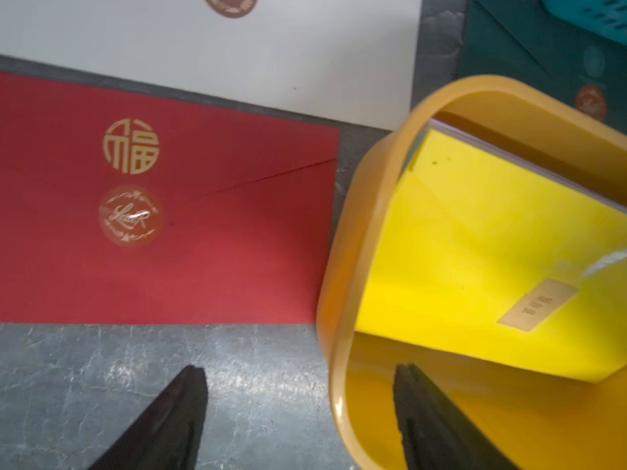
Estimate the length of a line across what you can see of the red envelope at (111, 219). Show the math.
Actual size ≈ 11.0 cm
Edges: (111, 90), (111, 323)
Apparent size = 323 - 90 = 233 px
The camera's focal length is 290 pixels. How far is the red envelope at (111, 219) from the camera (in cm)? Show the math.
Distance = focal length · actual size / apparent size = 290 · 11.0 / 233 = 13.7 cm
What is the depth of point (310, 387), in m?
0.178
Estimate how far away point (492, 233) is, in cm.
14.0
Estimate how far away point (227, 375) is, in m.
0.166
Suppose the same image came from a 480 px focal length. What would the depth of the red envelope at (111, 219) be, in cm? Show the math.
Distance = focal length · actual size / apparent size = 480 · 11.0 / 233 = 22.7 cm
